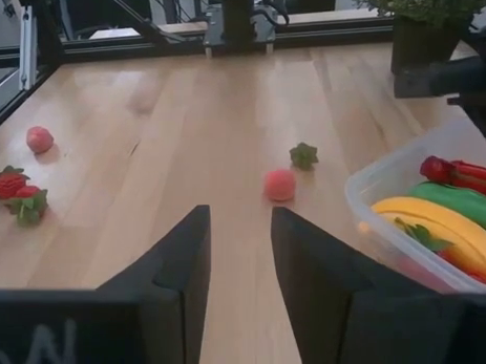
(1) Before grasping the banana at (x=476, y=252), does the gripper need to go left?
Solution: no
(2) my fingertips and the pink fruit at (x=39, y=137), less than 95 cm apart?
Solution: yes
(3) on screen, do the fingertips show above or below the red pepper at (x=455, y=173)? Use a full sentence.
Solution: In the image, the fingertips are below the red pepper at (x=455, y=173).
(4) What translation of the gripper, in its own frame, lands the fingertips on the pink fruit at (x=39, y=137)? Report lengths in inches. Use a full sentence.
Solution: In the gripper's frame, the offset from the fingertips to the pink fruit at (x=39, y=137) is 8.8 in to the left, 2.0 in down and 12.6 in forward.
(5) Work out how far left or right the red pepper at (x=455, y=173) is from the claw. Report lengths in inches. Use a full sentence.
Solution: Compared with the fingertips, the red pepper at (x=455, y=173) sits off to the side by 7.8 in to the right.
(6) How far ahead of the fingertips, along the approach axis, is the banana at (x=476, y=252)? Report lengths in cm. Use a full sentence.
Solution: The axial distance from the jaws to the banana at (x=476, y=252) is 9.8 cm.
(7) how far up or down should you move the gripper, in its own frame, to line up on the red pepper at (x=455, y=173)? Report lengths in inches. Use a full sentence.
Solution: The up/down move of the end effector in its own frame that lines it up with the red pepper at (x=455, y=173) is 1.7 in down.
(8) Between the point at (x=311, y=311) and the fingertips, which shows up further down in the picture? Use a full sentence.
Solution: The point at (x=311, y=311) is further down in the picture.
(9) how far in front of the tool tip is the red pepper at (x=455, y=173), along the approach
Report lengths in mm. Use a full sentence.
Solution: Ignoring sideways offset, the red pepper at (x=455, y=173) is ahead of the fingertips along the gripper's axis by 168 mm.
